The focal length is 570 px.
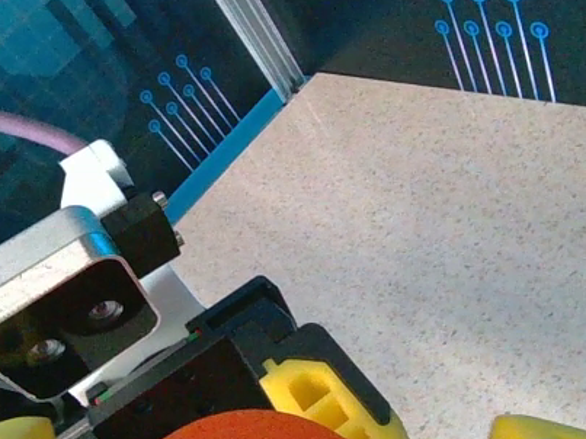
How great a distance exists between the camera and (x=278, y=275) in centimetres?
62.1

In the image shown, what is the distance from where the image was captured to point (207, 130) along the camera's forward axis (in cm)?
86.6

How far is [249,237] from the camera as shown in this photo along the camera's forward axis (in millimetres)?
686

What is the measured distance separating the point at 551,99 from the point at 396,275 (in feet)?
0.805

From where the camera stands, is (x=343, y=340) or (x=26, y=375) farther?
(x=343, y=340)

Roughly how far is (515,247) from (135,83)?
0.532 m

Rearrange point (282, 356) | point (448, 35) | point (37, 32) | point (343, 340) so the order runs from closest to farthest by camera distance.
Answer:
point (282, 356) → point (343, 340) → point (448, 35) → point (37, 32)

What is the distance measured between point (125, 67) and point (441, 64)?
406 mm

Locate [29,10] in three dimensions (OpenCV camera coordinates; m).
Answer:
(-0.315, -0.249, 0.666)

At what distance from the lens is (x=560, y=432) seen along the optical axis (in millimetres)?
84

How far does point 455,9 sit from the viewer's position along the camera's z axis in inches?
23.19

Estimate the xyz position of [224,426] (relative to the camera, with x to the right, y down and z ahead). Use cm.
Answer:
(-1.1, 3.2, 8.8)

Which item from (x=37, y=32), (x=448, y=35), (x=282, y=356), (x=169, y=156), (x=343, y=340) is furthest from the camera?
(x=169, y=156)

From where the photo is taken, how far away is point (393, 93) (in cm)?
73.6

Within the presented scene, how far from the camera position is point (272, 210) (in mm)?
700

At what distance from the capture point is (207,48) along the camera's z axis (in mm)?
828

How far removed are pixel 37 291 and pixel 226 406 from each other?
80mm

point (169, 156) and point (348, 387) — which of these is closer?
point (348, 387)

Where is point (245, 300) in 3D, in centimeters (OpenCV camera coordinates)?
(-1.7, 2.8, 19.7)

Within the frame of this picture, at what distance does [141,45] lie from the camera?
2.508ft

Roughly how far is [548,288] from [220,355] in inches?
14.35

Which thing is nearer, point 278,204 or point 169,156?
point 278,204

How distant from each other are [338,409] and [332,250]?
450mm
